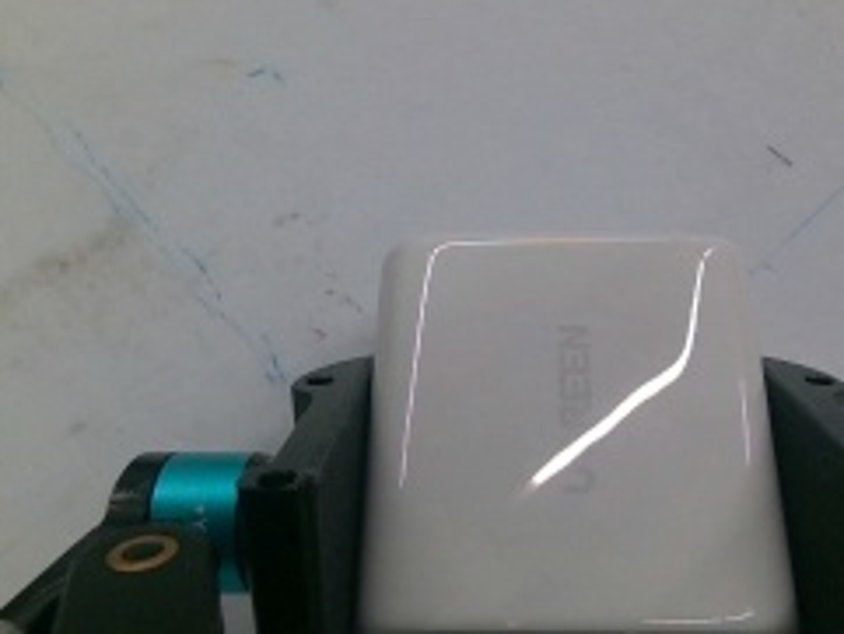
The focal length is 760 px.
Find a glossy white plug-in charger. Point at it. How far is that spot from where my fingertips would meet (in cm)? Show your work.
Where the fingertips would meet: at (559, 460), depth ≈ 11.4 cm
Glossy white plug-in charger: at (572, 516), depth ≈ 7.3 cm
Ahead = object depth − fingertip depth = 7.3 − 11.4 = -4.1 cm
Right of the fingertips ≈ -0.2 cm
Down from the fingertips ≈ 0.3 cm
Total distance = √(ahead² + right² + down²) = √((-4.1)² + (-0.2)² + 0.3²) = 4.1 cm
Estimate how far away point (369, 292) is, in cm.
12.4
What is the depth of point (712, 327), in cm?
8.2
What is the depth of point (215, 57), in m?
0.14
